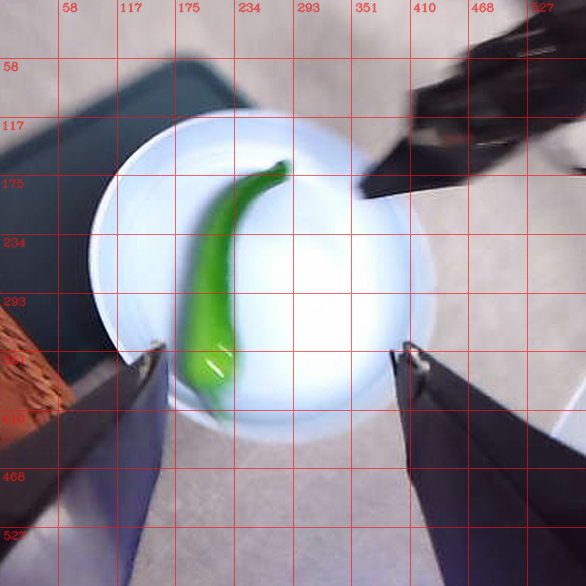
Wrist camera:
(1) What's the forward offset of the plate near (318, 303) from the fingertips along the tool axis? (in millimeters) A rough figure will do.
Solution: 308 mm
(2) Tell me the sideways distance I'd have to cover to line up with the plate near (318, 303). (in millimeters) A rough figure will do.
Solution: right by 23 mm
